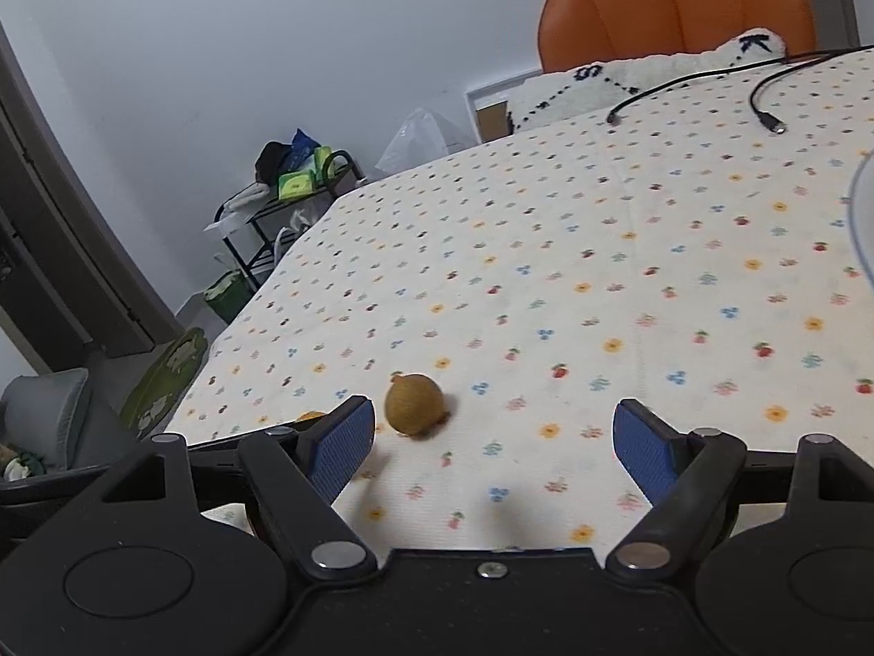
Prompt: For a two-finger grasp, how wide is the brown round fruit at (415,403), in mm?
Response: I'd estimate 30mm.

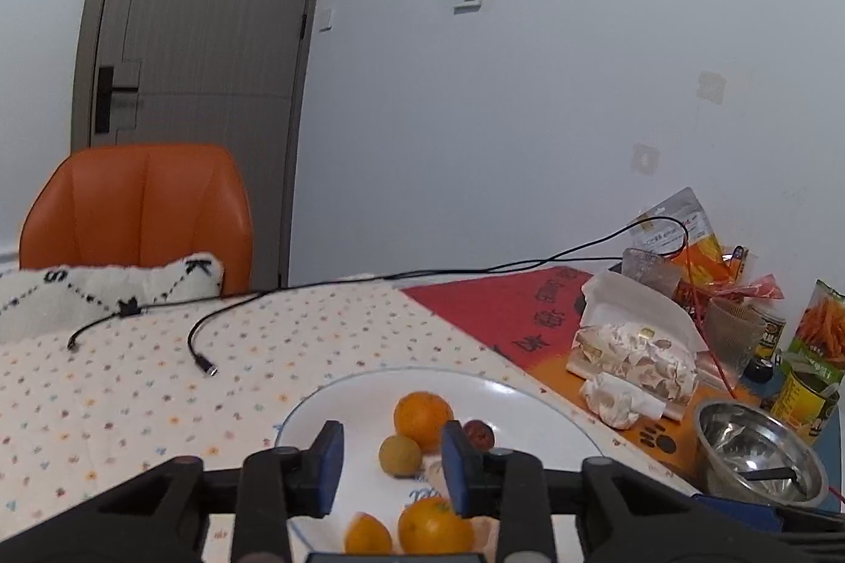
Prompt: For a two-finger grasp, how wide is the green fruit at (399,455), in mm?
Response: I'd estimate 28mm.

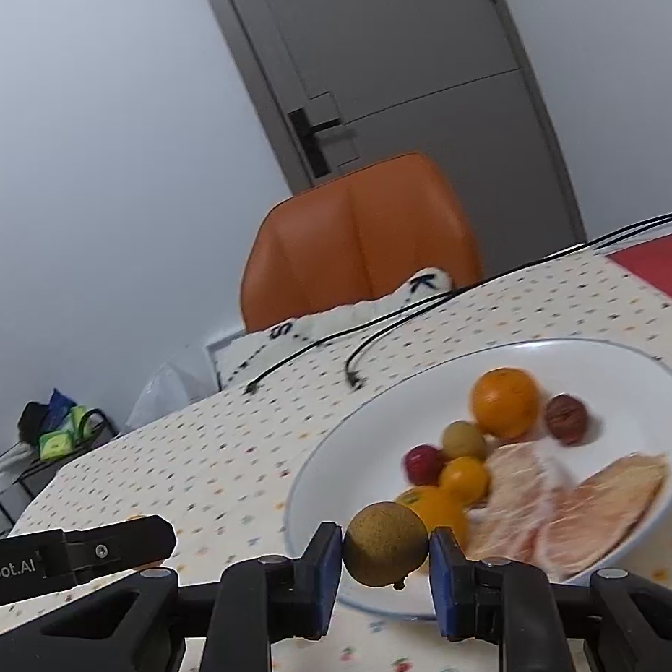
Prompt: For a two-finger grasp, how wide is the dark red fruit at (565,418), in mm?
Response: I'd estimate 26mm.

